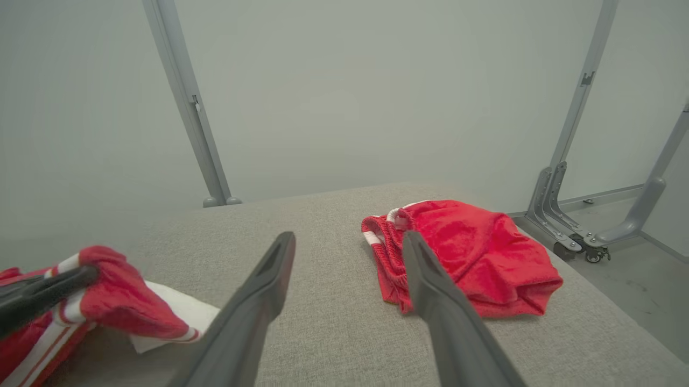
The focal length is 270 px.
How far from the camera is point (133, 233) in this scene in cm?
36.6

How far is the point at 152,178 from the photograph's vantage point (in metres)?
0.69

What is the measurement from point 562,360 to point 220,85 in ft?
2.36

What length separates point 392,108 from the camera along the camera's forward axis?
67.7cm

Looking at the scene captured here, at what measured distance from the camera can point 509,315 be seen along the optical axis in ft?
0.69

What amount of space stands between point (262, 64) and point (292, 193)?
1.073ft

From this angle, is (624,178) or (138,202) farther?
(624,178)

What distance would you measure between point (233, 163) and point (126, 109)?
257 millimetres

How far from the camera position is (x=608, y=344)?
0.636 feet

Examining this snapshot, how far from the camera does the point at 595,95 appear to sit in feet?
2.34

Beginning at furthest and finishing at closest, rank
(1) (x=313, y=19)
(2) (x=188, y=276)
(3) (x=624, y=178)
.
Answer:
(3) (x=624, y=178) > (1) (x=313, y=19) > (2) (x=188, y=276)

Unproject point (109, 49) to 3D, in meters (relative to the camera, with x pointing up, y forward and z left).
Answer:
(0.348, 0.532, 0.489)

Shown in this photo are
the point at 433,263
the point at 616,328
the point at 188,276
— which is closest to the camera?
the point at 433,263

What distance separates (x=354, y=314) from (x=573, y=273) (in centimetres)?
22.7

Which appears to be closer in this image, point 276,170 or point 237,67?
point 237,67

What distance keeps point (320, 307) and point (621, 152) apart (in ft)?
3.77

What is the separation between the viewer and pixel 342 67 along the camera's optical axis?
0.61m

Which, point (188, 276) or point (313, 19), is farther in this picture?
point (313, 19)

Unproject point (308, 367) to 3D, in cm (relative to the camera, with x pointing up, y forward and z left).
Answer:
(-11.3, 19.4, 2.5)

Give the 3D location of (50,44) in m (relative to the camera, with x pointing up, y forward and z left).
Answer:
(0.352, 0.505, 0.600)

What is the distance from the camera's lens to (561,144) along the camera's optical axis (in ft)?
2.57

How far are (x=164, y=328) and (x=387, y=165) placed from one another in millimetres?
683

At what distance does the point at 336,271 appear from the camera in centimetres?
27.7
